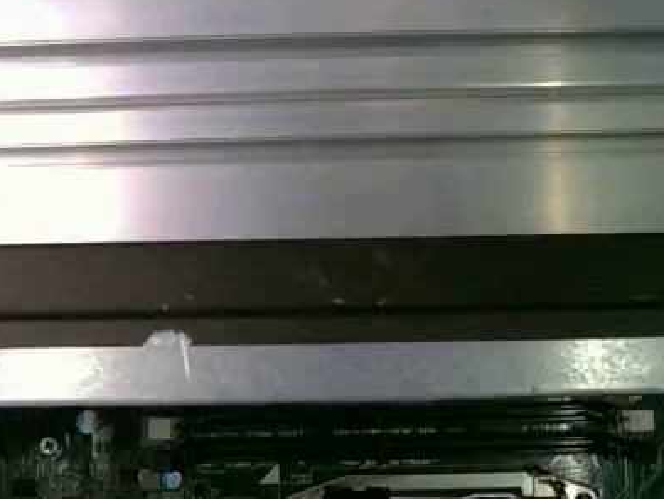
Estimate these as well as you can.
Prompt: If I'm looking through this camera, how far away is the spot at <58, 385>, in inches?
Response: Roughly 3.0 inches from the viewpoint.

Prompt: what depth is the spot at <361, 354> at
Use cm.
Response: 7.6 centimeters from the camera.

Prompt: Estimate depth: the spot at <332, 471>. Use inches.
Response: Looks like 8.7 inches.

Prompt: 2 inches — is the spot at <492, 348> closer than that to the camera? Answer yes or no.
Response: No

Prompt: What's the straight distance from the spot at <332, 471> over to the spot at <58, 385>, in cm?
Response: ~16.1 centimeters

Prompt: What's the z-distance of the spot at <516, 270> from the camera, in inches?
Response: The depth is 3.0 inches.

